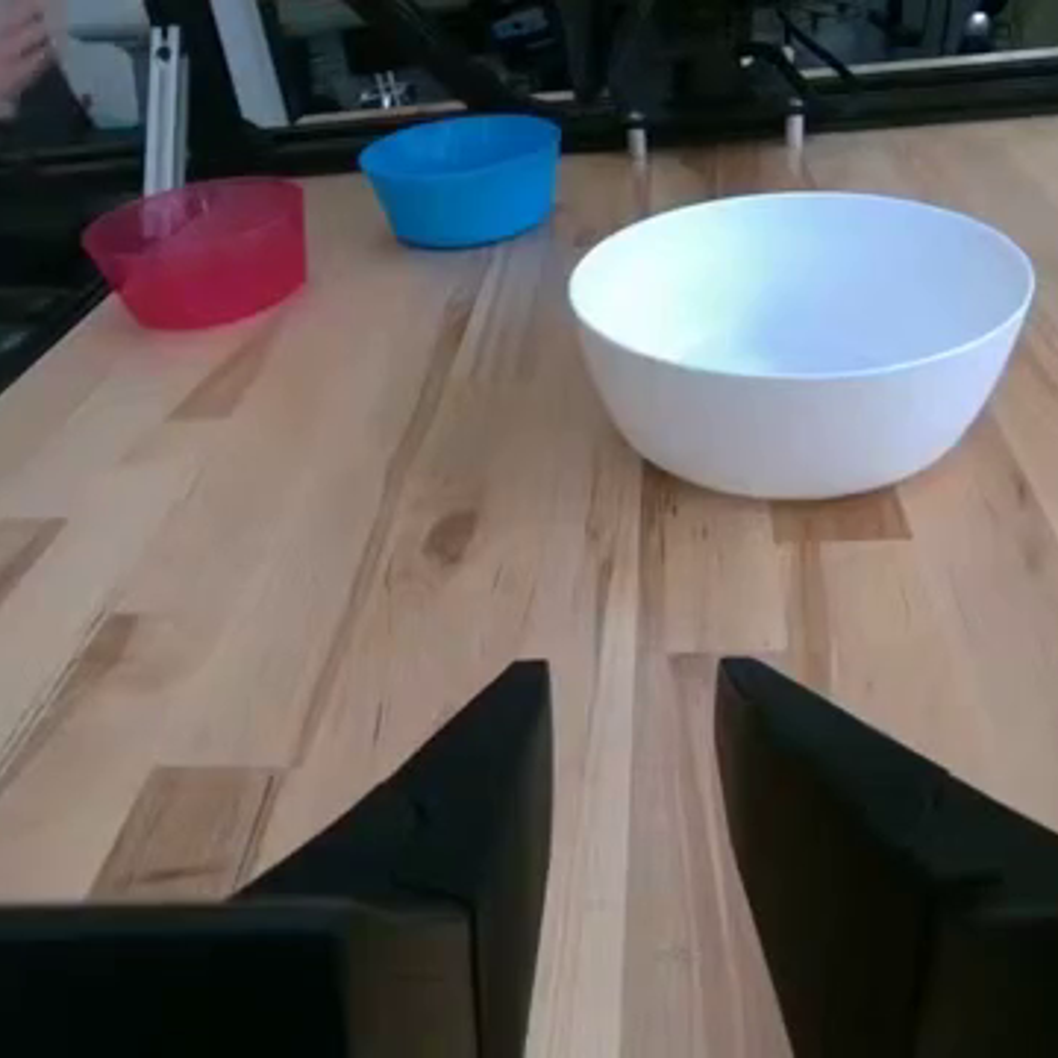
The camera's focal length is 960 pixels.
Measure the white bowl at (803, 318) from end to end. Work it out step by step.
Real size ≈ 13.5 cm
Endpoints: (583, 345), (1012, 345)
Apparent size = 1012 - 583 = 429 px
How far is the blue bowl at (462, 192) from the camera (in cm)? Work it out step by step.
Real size ≈ 10.6 cm
Endpoints: (376, 194), (556, 169)
Apparent size = sqrt((556 - 376)^2 + (194 - 169)^2) = 182 px
Distance from the camera = focal length * real size / apparent size = 960 * 10.6 / 182 = 55.9 cm
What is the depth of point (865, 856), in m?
0.067
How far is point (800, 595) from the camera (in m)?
0.293
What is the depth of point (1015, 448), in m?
0.342
